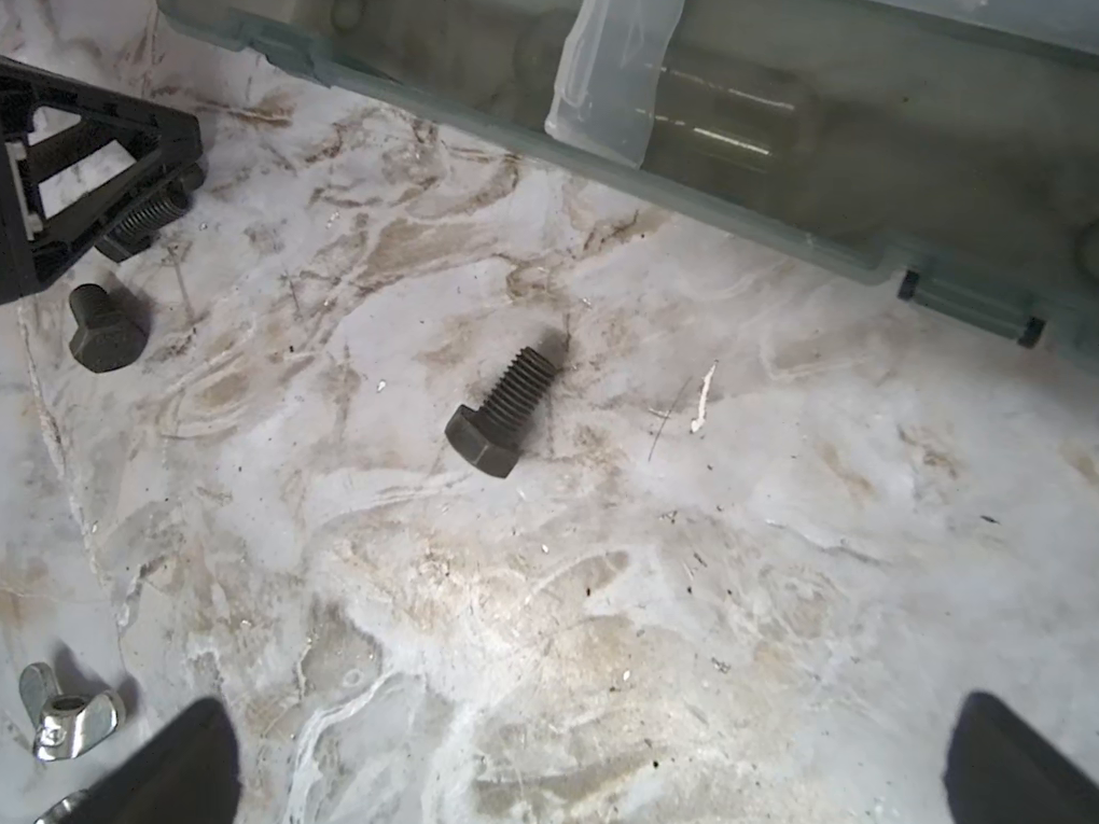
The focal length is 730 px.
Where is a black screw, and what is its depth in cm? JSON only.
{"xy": [484, 436], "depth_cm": 20.5}
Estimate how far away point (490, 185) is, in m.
0.23
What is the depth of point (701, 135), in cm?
20.3
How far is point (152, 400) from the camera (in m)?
0.29
